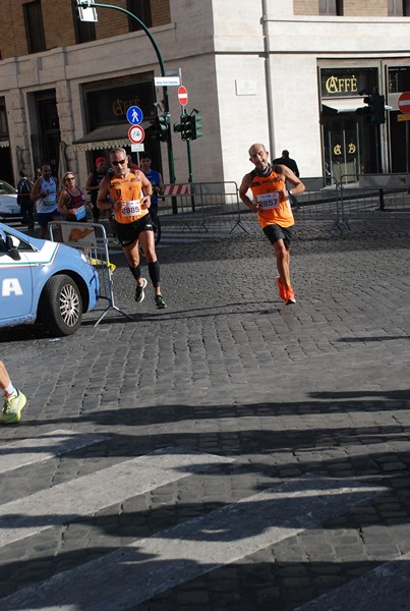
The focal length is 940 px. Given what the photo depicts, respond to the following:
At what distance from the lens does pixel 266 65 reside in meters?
33.8

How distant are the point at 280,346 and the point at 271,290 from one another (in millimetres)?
3894

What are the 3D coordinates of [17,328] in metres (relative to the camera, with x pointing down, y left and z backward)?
(0.27, 2.25, -11.28)

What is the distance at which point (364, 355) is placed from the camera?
8.26m

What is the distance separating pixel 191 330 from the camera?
10.2m

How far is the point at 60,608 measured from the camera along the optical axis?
382 centimetres

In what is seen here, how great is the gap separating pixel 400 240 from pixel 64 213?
6.33m

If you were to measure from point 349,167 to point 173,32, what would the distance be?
8.64m

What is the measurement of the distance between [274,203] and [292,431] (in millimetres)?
5518

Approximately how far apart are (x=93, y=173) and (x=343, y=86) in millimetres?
17030

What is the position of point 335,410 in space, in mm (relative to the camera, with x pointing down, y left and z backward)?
(730, -903, -6520)

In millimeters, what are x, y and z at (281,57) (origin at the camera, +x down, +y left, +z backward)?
(-8972, -2763, -34062)

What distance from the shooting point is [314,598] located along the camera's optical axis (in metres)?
3.77

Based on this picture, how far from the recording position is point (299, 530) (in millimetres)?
4453

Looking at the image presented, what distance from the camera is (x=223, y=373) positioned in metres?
8.02

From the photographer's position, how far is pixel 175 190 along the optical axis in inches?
947

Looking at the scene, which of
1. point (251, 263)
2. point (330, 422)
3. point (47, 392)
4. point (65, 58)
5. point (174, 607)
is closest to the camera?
point (174, 607)

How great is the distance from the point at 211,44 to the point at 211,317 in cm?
2331

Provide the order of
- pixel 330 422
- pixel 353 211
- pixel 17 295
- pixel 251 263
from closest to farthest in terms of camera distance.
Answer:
pixel 330 422, pixel 17 295, pixel 251 263, pixel 353 211

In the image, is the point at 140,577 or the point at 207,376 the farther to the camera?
the point at 207,376

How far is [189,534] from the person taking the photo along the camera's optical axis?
450cm

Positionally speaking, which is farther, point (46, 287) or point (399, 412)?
point (46, 287)

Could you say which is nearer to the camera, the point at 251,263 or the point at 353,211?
the point at 251,263
